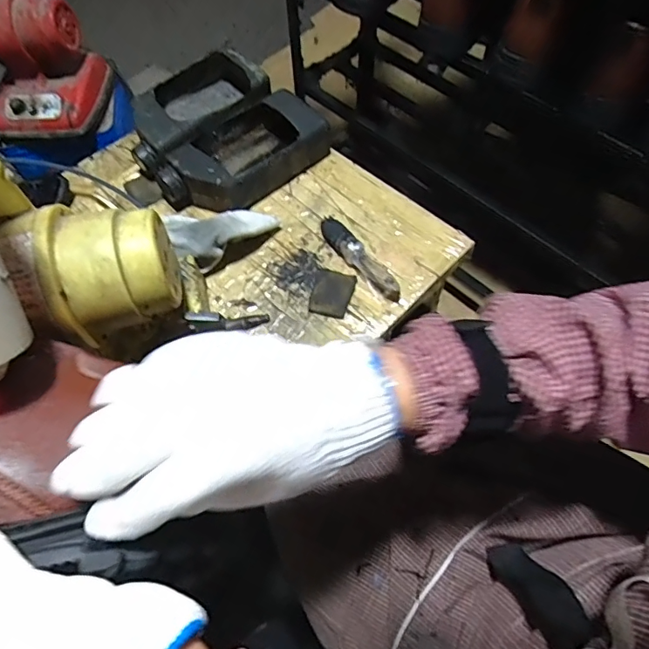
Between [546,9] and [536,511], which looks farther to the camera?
[546,9]

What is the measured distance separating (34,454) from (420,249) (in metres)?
0.467

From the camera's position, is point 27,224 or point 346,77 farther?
point 346,77

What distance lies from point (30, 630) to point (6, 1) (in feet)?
3.278

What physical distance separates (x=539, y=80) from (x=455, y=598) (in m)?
0.629

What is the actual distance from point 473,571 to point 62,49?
104.7cm

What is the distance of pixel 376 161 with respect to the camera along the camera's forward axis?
4.141ft

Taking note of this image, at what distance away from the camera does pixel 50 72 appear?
2.993 feet

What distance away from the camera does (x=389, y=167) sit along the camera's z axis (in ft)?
4.066

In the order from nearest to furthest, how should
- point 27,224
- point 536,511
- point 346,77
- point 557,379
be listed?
point 557,379, point 27,224, point 536,511, point 346,77

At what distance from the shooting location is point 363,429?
263 mm

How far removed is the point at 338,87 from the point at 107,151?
1.913ft

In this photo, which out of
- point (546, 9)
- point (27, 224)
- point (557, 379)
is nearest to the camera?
point (557, 379)

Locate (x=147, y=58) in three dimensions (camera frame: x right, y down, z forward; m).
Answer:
(-0.683, -1.032, 1.821)

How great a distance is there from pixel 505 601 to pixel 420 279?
33.4 cm

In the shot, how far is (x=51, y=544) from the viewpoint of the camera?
262 mm

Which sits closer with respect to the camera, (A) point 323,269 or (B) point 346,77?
(A) point 323,269

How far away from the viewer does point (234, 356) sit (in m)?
0.274

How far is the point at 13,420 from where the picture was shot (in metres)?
0.288

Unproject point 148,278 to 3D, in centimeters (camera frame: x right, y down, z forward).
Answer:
(-14.1, -3.7, 39.0)

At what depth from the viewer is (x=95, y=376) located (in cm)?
33.1

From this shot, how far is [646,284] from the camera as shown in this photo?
310 mm

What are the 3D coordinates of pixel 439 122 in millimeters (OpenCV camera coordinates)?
(281, -496, 1152)
